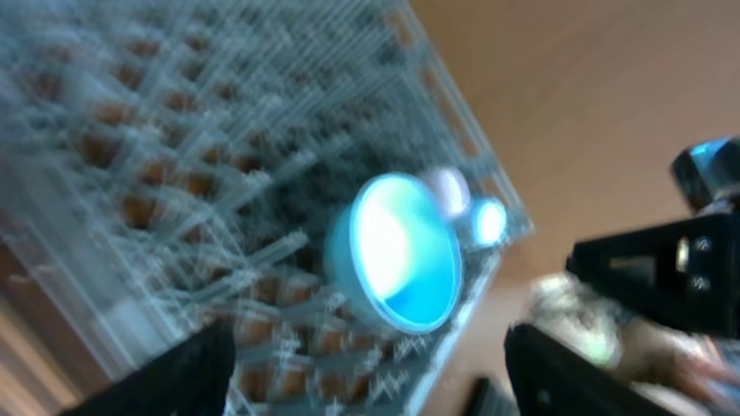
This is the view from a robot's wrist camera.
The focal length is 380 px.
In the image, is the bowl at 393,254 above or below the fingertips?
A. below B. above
B

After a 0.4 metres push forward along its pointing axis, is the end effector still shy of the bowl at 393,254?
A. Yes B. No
B

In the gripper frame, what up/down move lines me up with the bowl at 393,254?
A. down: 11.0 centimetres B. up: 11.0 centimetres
A

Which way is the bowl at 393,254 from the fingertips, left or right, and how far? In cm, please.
right: 1.8 centimetres

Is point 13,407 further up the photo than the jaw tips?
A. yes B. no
B

